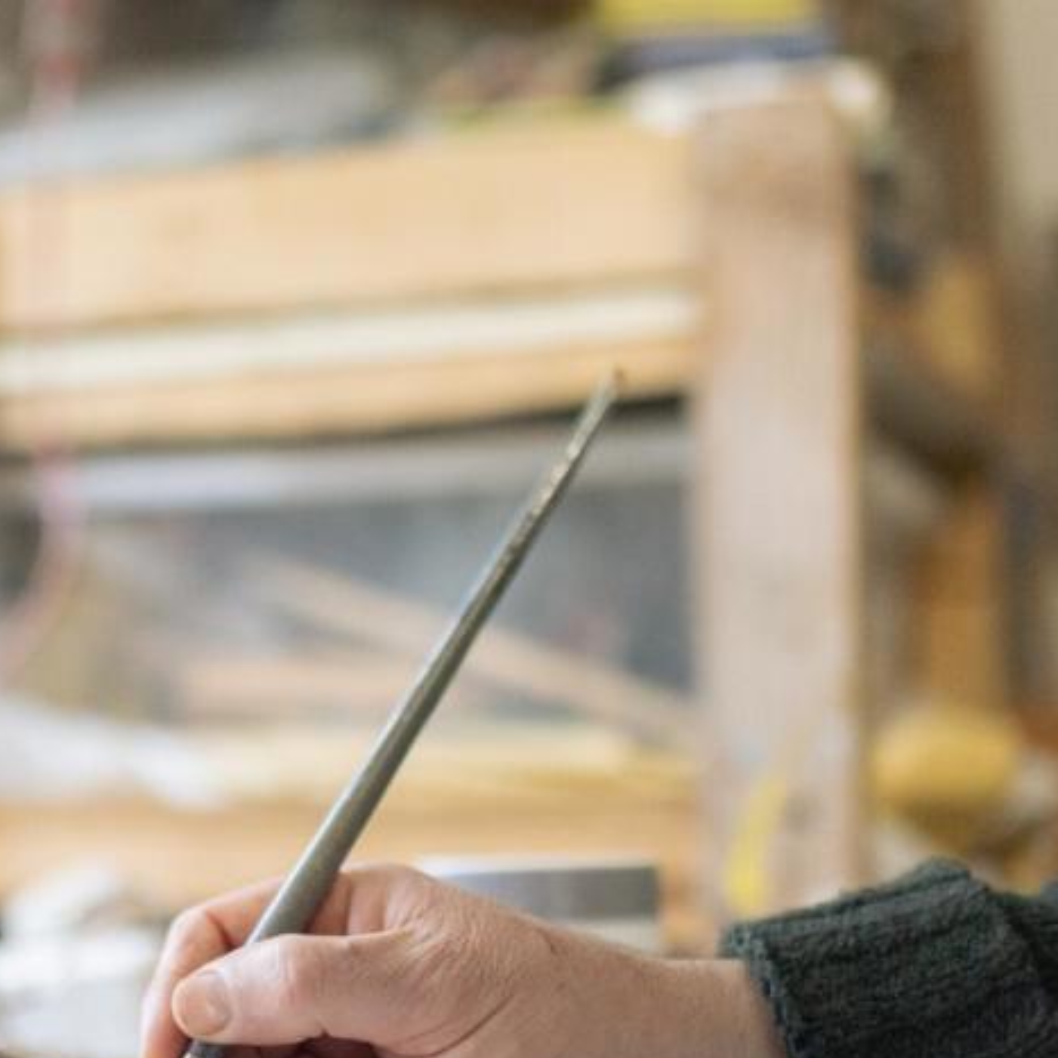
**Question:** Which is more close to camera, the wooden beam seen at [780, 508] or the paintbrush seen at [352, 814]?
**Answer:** paintbrush

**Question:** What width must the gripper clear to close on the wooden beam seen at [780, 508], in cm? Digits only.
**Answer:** 6.6

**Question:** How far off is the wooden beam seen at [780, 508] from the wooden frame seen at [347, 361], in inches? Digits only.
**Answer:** 8.9

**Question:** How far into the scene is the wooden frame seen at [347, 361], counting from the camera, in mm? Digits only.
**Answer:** 1444

